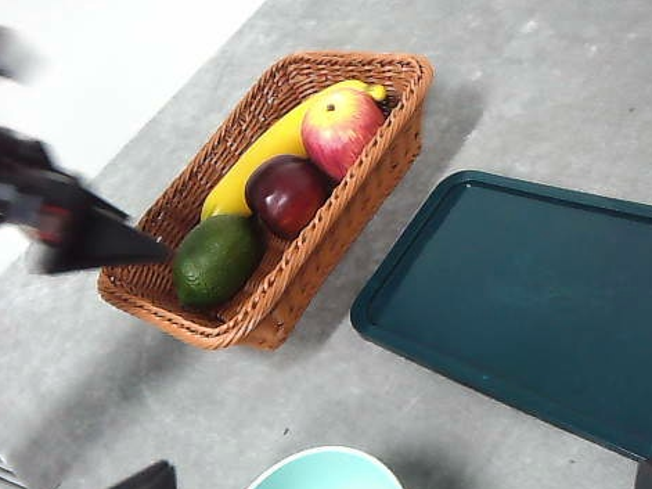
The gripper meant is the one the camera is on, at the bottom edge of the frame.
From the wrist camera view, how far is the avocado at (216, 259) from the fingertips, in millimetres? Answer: 410
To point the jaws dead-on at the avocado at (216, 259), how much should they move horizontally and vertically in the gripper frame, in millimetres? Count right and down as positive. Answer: [-150, 56]
